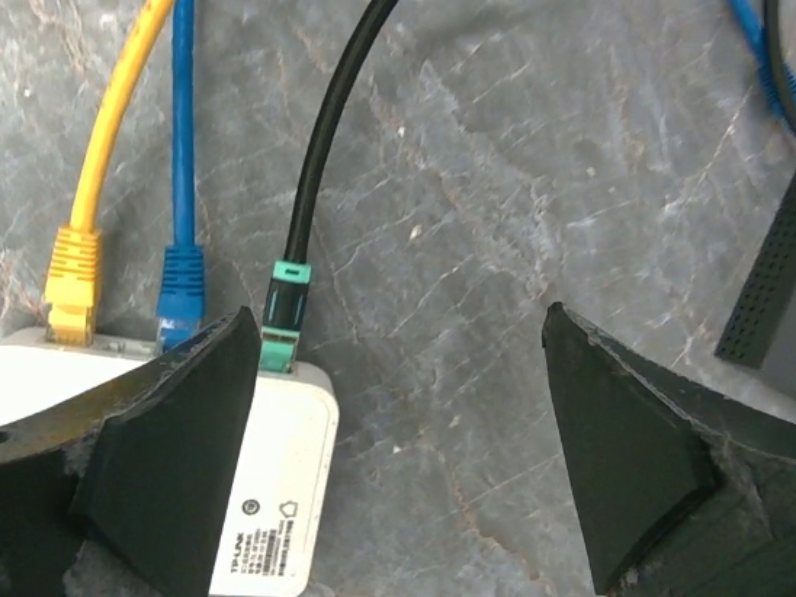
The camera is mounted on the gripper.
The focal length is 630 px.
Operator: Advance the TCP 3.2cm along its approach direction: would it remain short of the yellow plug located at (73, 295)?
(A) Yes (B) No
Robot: B
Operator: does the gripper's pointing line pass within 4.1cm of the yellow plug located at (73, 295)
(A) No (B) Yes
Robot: A
